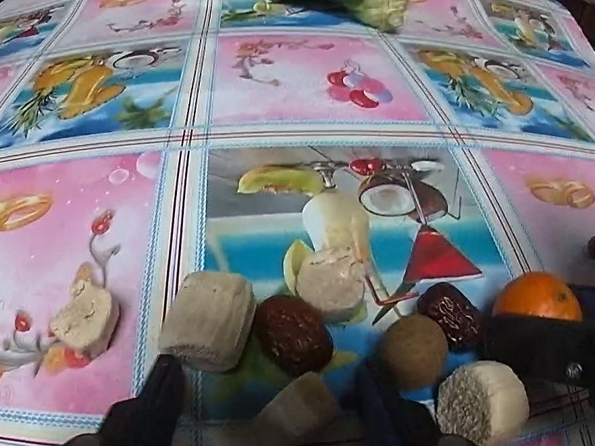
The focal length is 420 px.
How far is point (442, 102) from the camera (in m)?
0.230
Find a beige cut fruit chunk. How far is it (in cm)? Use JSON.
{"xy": [208, 319], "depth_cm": 11.4}
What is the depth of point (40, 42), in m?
0.296
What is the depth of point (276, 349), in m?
0.119
